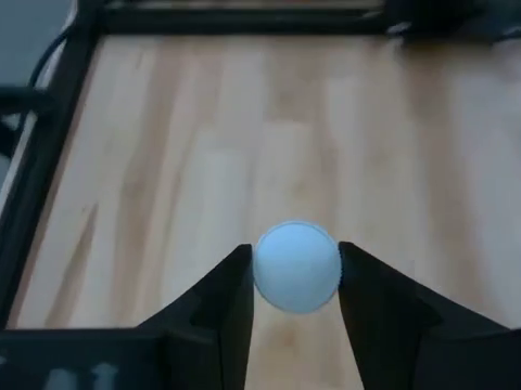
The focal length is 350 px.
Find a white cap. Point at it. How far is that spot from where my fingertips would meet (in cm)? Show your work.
Where the fingertips would meet: pixel (294, 259), depth ~ 11.0 cm
White cap: pixel (295, 252), depth ~ 9.4 cm
Ahead = object depth - fingertip depth = 9.4 - 11.0 = -1.6 cm
Right of the fingertips ~ -0.1 cm
Down from the fingertips ~ -0.4 cm
Total distance = sqrt(ahead**2 + right**2 + down**2) = sqrt((-1.6)**2 + (-0.1)**2 + (-0.4)**2) = 1.7 cm
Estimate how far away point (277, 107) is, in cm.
33.1
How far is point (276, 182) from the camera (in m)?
0.299
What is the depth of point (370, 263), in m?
0.087
